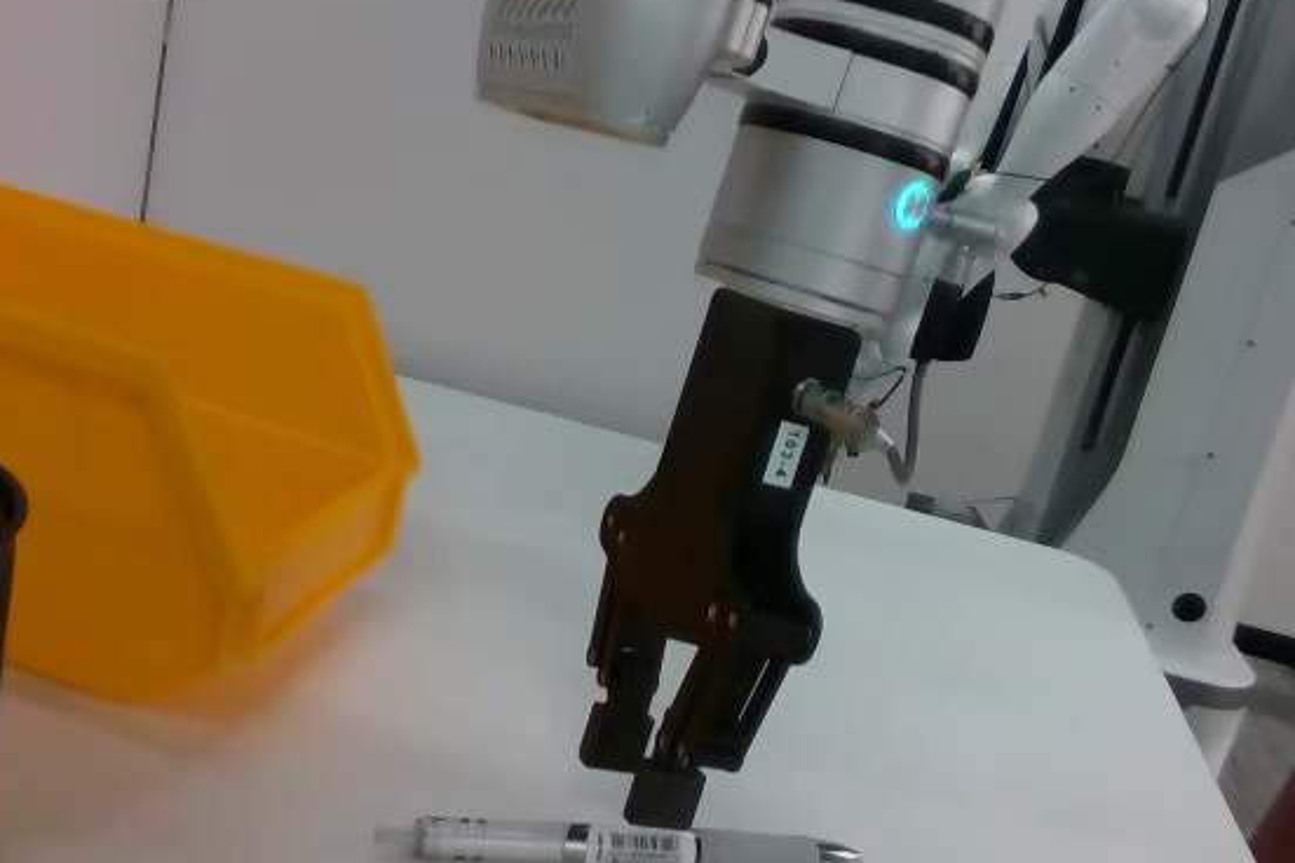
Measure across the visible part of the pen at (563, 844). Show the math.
Real size ~ 15.2 cm
Opposite edges: (376, 836), (859, 858)
Size in the image = sqrt((859 - 376)**2 + (858 - 836)**2) = 484 px
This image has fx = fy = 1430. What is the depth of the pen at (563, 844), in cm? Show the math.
Depth = focal length * real size / size in the image = 1430 * 15.2 / 484 = 44.9 cm
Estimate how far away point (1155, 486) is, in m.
1.94
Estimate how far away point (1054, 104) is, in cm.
181.5
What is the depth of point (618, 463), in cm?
77.8
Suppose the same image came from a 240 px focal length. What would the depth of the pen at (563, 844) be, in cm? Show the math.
Depth = focal length * real size / size in the image = 240 * 15.2 / 484 = 7.5 cm
